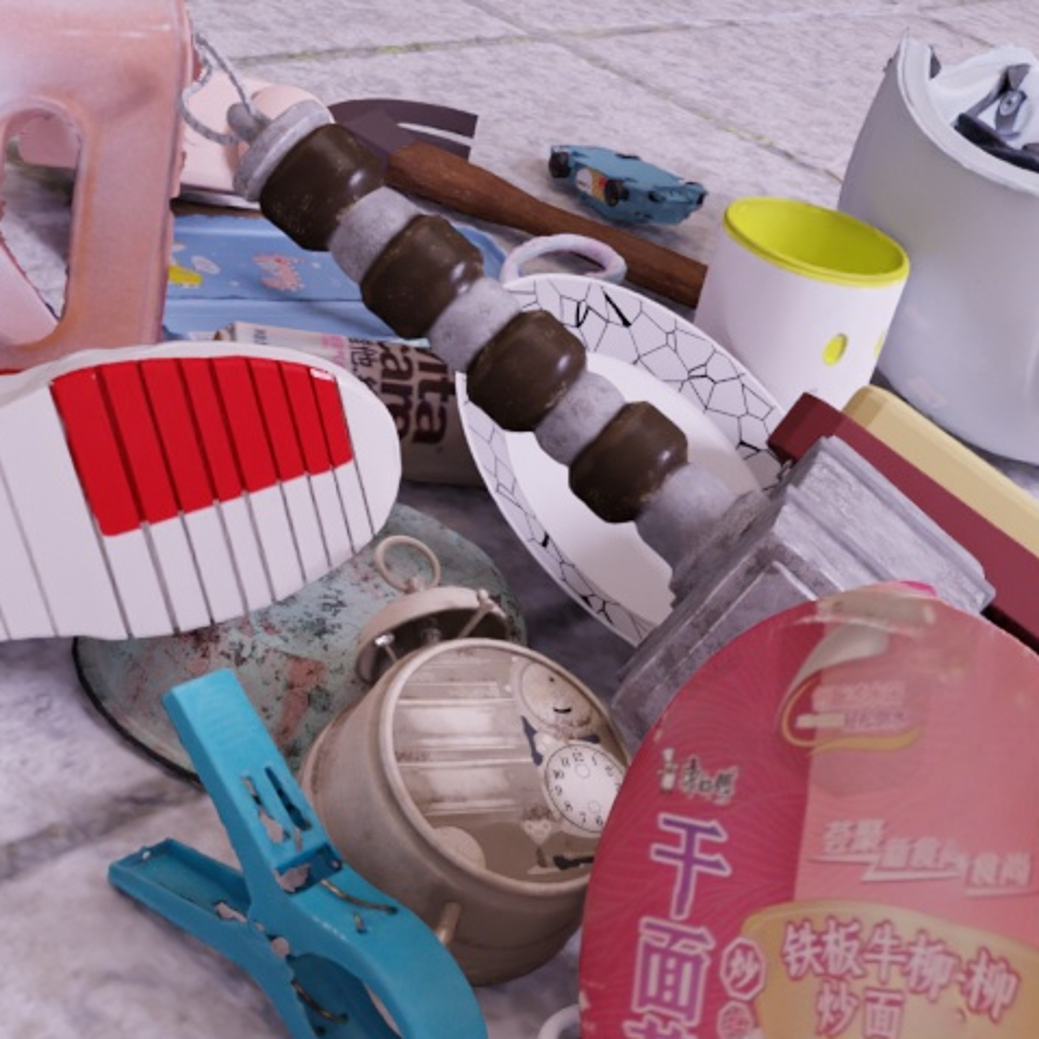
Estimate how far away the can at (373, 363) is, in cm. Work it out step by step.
Edges: (258, 324), (478, 486)
Physical size across the line of sight ≈ 10.6 cm
Size in pixels = √((478 - 258)² + (486 - 324)²) = 273 px
Focal length ≈ 1990 px
Distance from the camera = focal length · physical size / size in pixels = 1990 · 10.6 / 273 = 77.3 cm
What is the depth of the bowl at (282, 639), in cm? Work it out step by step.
Edges: (119, 732), (499, 570)
Physical size across the line of sight ≈ 13.5 cm
Size in pixels = √((499 - 119)² + (732 - 570)²) = 413 px
Distance from the camera = focal length · physical size / size in pixels = 1990 · 13.5 / 413 = 65.0 cm
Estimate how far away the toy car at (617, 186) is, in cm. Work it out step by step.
Edges: (549, 151), (689, 215)
Physical size across the line of sight ≈ 8.6 cm
Size in pixels = √((689 - 549)² + (215 - 151)²) = 154 px
Distance from the camera = focal length · physical size / size in pixels = 1990 · 8.6 / 154 = 111.1 cm
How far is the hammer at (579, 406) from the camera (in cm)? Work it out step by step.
Edges: (199, 45), (668, 705)
Physical size across the line of sight ≈ 25.9 cm
Size in pixels = √((668 - 199)² + (705 - 45)²) = 810 px
Distance from the camera = focal length · physical size / size in pixels = 1990 · 25.9 / 810 = 63.6 cm
